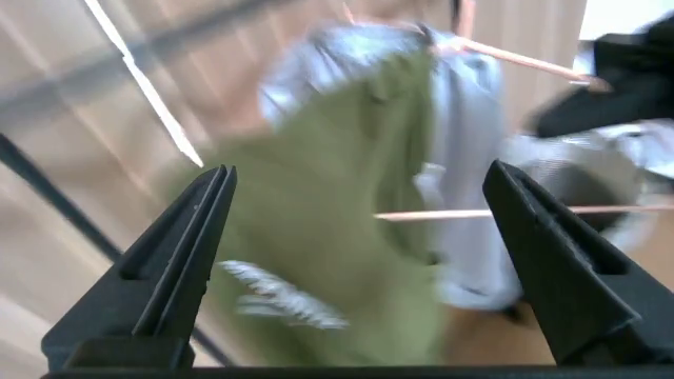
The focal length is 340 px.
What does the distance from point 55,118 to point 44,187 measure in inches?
8.13

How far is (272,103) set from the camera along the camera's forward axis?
0.677m

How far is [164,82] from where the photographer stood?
57.3cm

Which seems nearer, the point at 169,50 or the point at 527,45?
the point at 169,50

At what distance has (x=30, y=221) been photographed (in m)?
0.608

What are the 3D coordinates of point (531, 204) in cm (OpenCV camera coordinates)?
(7.4, 0.5, 12.6)

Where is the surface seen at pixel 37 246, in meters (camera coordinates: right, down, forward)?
(-0.538, 0.102, 0.623)

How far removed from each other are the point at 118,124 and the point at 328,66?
0.381m

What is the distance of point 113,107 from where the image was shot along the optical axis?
1.894 feet

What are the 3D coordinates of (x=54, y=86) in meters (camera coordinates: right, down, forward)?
(-0.443, -0.166, 0.543)

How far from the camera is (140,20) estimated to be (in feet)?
1.733

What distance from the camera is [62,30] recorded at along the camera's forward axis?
1.599 feet

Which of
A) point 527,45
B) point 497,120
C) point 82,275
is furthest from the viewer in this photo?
point 527,45

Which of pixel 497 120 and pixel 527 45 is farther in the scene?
pixel 527 45

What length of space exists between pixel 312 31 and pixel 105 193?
20.03 inches

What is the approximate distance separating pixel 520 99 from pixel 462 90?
87.0 centimetres

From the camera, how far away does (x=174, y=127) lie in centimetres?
61.6

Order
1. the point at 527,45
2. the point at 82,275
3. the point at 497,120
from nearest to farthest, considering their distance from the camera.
the point at 497,120, the point at 82,275, the point at 527,45

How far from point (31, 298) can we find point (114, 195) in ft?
0.765

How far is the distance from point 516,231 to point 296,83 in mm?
553

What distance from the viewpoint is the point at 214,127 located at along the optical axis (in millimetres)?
675

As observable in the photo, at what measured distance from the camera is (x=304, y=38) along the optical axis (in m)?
0.706

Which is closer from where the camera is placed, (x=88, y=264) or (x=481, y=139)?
(x=481, y=139)
